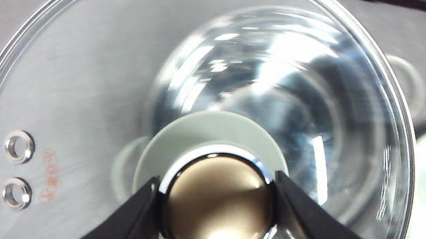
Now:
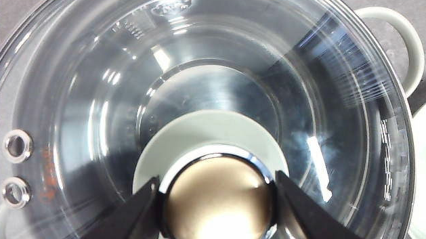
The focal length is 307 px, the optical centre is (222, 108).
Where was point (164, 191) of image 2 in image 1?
moved
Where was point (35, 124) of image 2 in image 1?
[165, 96]
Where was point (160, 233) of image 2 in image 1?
moved
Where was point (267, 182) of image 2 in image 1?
moved
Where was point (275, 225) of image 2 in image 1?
moved
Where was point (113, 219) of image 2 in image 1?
on the gripper
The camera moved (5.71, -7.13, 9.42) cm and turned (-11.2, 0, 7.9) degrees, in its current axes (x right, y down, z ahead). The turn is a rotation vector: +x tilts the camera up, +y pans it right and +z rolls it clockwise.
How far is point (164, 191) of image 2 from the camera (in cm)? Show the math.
In image 1: it moved, so can't triangulate
Depth by eye ≈ 11.5 cm
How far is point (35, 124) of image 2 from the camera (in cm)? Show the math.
In image 1: (165, 96)
Lens distortion: small
With the camera's turn undone = (165, 96) rotated by (11.2, 0, -7.9) degrees = (158, 43)
Disparity in x = 158 - 35 = 123 px
Pixels from centre = 158 - 222 = -64 px
Depth = (focal length × move right - pixels from centre × move ahead) / disparity = (307 × 5.71 - (-64) × 9.42) / 123 = (1752.97 - (-602.88)) / 123 = 2355.85 / 123 = 19.2 cm
